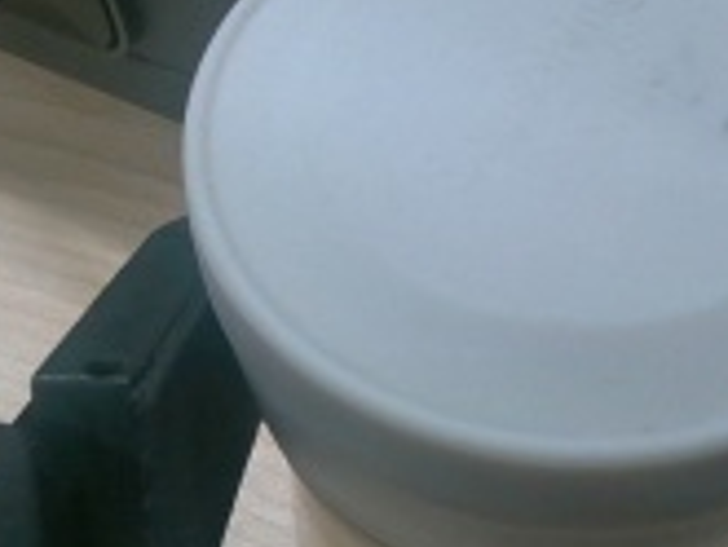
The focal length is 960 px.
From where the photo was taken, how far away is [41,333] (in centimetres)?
21.2

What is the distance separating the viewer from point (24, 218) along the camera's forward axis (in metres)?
0.230

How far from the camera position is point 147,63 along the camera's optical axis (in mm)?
216

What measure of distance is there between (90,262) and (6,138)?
0.155 feet

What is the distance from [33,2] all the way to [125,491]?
18.0 centimetres

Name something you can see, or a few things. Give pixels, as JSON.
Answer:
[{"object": "jar", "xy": [571, 187]}]

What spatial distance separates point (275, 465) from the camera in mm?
190

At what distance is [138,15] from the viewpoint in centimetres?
20.3

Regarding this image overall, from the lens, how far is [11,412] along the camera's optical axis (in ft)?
0.664

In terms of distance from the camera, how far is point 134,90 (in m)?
0.234

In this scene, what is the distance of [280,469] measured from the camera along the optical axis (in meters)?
0.190

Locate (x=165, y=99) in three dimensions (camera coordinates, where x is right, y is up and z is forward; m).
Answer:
(-0.046, 0.041, 0.230)

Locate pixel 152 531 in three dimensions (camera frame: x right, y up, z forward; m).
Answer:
(-0.015, -0.019, 0.072)
